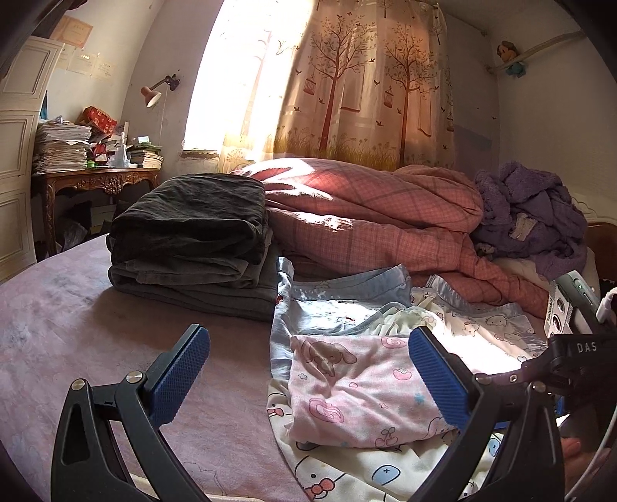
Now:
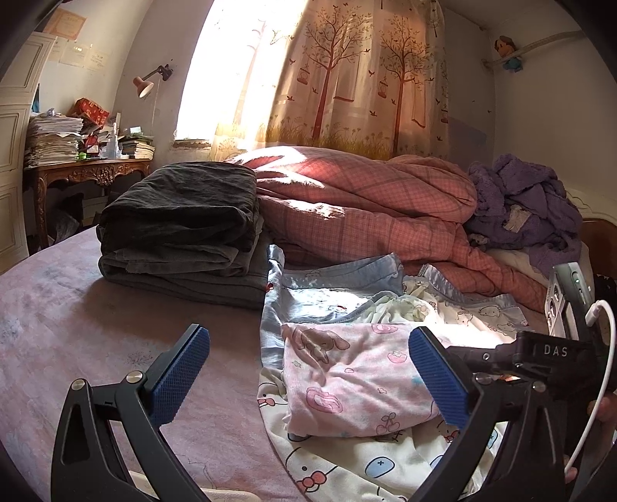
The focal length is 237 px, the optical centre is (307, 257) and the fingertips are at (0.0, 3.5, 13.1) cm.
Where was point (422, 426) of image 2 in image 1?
[424, 440]
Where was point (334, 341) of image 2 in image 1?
[342, 355]
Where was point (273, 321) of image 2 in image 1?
[283, 332]
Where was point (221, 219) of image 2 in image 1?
[231, 233]
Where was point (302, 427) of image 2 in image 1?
[304, 434]
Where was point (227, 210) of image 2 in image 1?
[237, 223]
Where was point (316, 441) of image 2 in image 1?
[324, 449]
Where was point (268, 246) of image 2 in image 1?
[278, 259]
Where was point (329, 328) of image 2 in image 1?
[338, 341]
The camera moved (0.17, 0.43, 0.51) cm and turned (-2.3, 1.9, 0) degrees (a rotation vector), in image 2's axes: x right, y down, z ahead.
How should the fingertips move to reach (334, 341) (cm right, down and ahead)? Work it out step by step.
Match in image 1: (342, 355)
Lens distortion: small
Without the rotation = (342, 355) rotated by (2.3, -1.9, 0) degrees = (334, 344)
Parallax in y = 344 - 341 = 3 px, too small to triangulate
Depth by eye ~ 21.3 cm
Right of the camera ~ 2.6 cm
Down from the camera ~ 7.9 cm
From the fingertips = (right, down, depth) - fingertips = (2.6, 7.9, 21.3) - (0.0, 3.5, 13.1) = (2.6, 4.4, 8.2) cm
Is that point where the fingertips would close? no
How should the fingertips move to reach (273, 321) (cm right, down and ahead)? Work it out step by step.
Match in image 1: (283, 332)
Lens distortion: small
Without the rotation = (283, 332) rotated by (2.3, -1.9, 0) degrees = (275, 322)
Parallax in x = 275 - 273 = 2 px, too small to triangulate
Depth by eye ~ 26.9 cm
Right of the camera ~ -4.0 cm
Down from the camera ~ 7.4 cm
From the fingertips = (right, down, depth) - fingertips = (-4.0, 7.4, 26.9) - (0.0, 3.5, 13.1) = (-4.0, 3.9, 13.8) cm
Is that point where the fingertips would close? no
